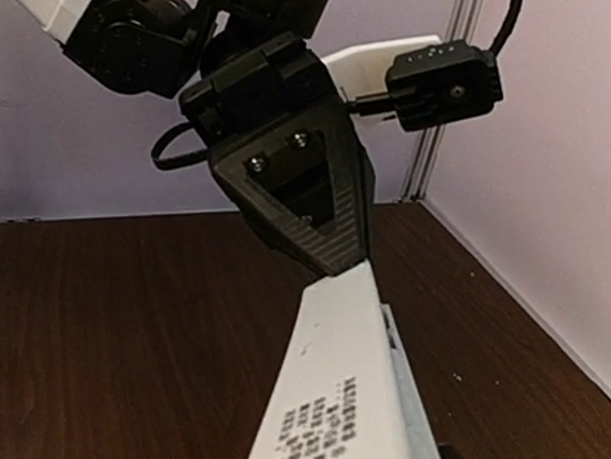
1. camera to the spot at pixel (x=457, y=394) distance pls
(in cm) Number only.
50.9
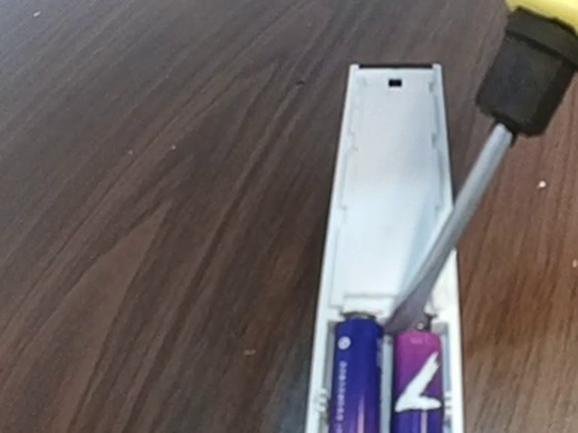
2. camera to the spot at pixel (x=137, y=411) distance pls
(in cm) Number only.
12.2
